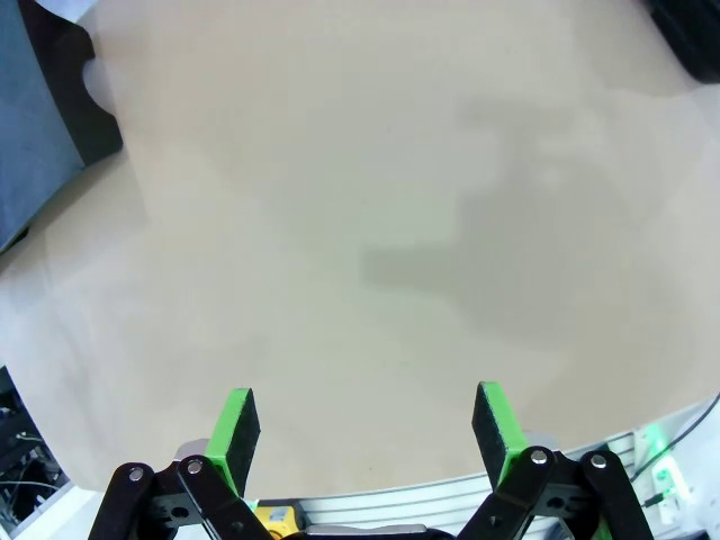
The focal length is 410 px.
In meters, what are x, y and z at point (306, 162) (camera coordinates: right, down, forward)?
(-0.042, -0.090, 0.307)

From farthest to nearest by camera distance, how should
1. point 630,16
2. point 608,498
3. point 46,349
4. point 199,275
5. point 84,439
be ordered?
1. point 84,439
2. point 46,349
3. point 199,275
4. point 630,16
5. point 608,498

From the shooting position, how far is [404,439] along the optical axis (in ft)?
1.16

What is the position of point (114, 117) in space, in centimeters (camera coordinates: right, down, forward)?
(-24.3, -16.0, 33.1)

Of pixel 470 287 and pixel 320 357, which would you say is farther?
pixel 320 357

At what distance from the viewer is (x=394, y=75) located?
0.28m

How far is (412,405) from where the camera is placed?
0.34m

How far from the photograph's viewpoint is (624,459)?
42.4 cm

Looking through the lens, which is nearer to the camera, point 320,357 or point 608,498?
point 608,498

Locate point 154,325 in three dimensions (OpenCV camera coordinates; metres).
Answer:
(-0.213, 0.048, 0.385)

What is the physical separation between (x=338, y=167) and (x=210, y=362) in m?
0.23

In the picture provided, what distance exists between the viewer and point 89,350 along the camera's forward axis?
42.6cm

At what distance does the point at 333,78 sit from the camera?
28.4 cm

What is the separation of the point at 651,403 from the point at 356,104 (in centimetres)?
36.2

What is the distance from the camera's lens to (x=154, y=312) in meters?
0.38

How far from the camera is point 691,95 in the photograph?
220 millimetres

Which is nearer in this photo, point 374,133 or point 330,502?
point 374,133

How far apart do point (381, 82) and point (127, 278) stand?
0.31 meters

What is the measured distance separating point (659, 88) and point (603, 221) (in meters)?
0.12

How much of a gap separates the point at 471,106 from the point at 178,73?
25.4cm

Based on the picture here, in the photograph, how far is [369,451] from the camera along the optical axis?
366 millimetres

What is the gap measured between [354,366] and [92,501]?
5.322 ft

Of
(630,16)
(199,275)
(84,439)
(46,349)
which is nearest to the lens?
(630,16)
